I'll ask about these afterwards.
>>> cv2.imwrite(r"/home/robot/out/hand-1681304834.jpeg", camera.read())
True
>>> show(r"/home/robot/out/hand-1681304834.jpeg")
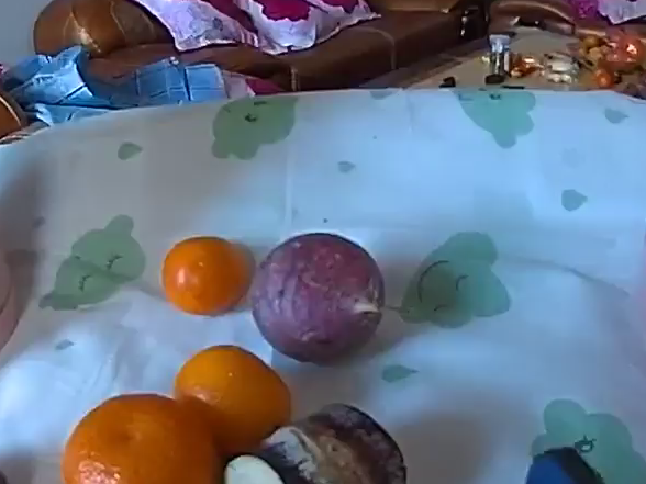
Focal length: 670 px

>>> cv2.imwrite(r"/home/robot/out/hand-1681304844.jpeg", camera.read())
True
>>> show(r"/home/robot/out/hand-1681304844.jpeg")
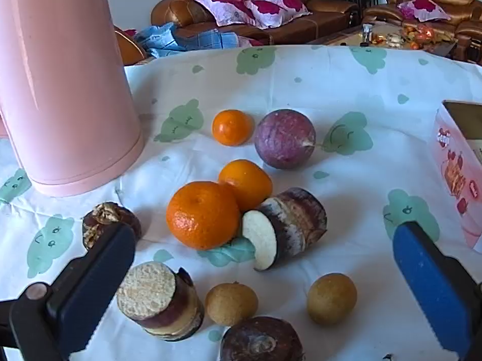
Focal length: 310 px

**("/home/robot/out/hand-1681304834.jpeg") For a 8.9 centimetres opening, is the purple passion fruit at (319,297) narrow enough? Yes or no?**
Yes

